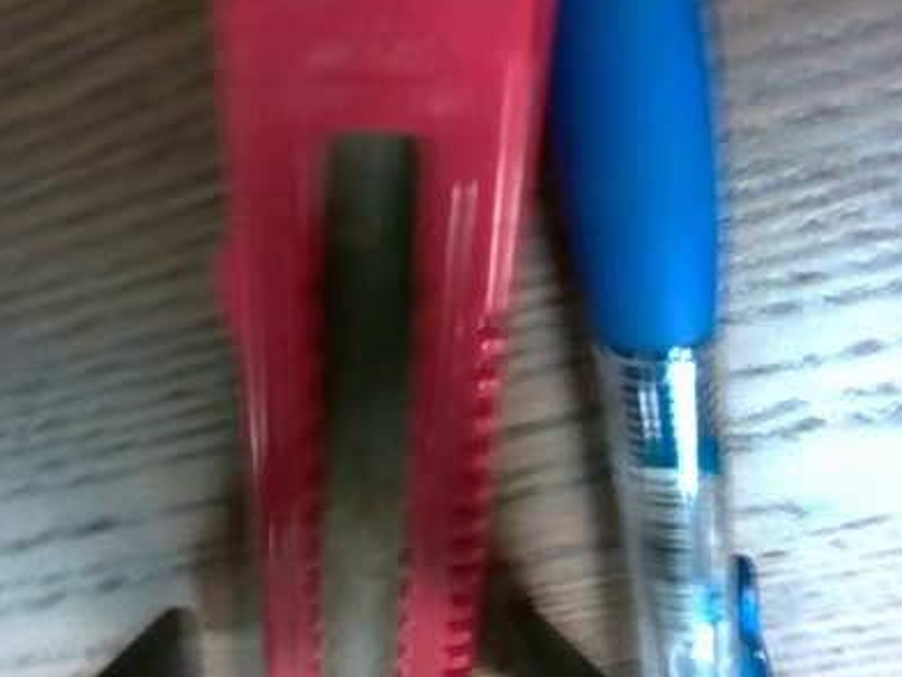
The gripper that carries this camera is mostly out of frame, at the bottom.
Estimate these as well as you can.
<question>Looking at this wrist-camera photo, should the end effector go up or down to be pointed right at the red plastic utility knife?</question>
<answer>up</answer>
